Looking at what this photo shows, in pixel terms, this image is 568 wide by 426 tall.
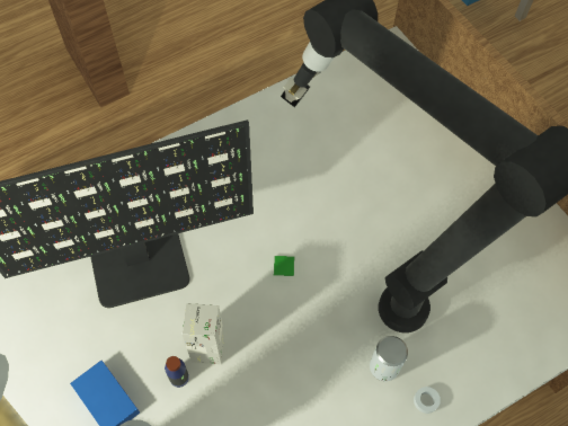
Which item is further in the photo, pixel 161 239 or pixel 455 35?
pixel 455 35

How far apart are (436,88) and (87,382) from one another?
97.6 centimetres

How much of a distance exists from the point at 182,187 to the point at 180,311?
35.1 centimetres

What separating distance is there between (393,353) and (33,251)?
78.8 centimetres

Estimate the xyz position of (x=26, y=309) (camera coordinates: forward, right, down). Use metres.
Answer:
(1.666, -0.607, 0.228)

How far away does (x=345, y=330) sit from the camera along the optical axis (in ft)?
5.431

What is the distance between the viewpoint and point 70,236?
4.907 feet

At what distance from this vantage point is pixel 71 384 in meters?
1.545

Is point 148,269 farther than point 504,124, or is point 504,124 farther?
point 148,269

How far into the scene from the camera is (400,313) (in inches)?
63.89

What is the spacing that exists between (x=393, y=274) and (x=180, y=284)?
1.670ft

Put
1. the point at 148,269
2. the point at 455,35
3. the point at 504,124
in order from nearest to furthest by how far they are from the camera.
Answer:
the point at 504,124
the point at 148,269
the point at 455,35

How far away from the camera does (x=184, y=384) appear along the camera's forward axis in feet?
5.188

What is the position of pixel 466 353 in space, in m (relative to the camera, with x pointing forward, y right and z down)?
(1.635, 0.406, 0.314)

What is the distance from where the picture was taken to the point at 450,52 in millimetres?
1923

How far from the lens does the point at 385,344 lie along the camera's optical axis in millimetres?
1515

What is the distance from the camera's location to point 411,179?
1.851 m
